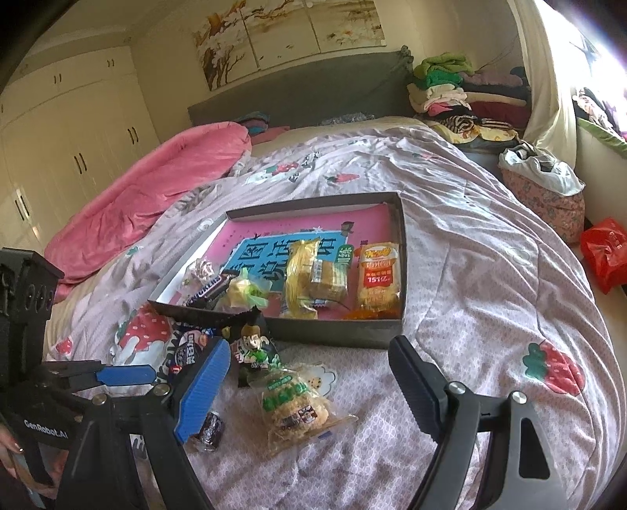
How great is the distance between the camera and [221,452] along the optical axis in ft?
0.469

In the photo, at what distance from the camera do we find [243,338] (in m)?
0.185

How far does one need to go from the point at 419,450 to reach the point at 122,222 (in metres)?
0.873

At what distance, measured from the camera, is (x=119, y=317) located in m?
0.294

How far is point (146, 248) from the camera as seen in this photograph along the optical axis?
43.8 cm

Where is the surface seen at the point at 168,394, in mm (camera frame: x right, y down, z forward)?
(-50, 42, 66)

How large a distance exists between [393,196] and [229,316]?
10.52 inches

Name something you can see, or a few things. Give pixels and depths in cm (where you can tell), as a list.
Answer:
- black packet (253,345): 18.4 cm
- lilac strawberry-print cover (490,294): 19.1 cm
- rice-crisp packet (294,400): 14.4 cm
- pink quilt (157,184): 68.0 cm
- red bag (604,251)
- floral bag (543,192)

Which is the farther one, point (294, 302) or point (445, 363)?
point (294, 302)

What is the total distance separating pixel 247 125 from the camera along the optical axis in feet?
5.763

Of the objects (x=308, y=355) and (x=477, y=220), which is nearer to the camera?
(x=308, y=355)

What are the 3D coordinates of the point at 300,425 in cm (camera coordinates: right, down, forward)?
(-0.7, 9.8, 13.5)

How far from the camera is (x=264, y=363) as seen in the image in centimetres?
18.6

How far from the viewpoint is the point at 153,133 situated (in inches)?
83.72

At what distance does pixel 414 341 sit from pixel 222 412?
0.177 metres

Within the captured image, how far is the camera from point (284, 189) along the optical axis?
0.526 m

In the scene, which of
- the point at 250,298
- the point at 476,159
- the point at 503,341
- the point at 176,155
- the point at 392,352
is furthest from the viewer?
the point at 476,159

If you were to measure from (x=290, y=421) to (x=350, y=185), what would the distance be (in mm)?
445
